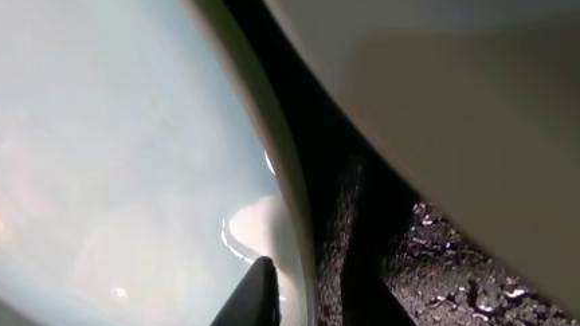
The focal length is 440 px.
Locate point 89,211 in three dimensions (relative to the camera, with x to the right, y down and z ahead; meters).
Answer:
(-0.056, 0.013, 0.125)

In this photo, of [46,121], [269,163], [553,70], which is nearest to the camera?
[553,70]

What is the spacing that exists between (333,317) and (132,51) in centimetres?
7.8

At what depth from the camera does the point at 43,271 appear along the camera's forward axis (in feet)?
0.503

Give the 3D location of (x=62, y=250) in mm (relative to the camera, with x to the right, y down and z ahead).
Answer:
(-72, 27, 141)

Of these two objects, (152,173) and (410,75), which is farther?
(152,173)

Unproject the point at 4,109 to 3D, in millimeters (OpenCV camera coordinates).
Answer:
(-75, -14, 115)

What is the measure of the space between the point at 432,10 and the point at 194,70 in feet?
0.147

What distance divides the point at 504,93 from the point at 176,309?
10.7 centimetres

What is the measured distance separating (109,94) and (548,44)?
3.44 inches

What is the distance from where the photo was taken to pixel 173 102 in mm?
92

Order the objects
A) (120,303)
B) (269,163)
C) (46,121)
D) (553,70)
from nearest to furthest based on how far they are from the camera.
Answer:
1. (553,70)
2. (269,163)
3. (46,121)
4. (120,303)

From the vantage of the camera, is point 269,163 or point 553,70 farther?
point 269,163

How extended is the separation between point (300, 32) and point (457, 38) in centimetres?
2.7

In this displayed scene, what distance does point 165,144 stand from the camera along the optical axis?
0.100 m

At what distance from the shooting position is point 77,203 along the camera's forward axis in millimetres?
125

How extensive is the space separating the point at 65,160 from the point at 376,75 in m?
0.088

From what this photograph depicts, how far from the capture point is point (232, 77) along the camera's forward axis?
81 millimetres

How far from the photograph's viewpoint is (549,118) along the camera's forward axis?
6.5cm

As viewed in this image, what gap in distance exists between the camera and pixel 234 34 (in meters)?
0.079

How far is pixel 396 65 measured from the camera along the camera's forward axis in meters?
0.073

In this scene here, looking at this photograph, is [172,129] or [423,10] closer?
[423,10]

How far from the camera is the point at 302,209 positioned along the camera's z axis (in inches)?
3.65
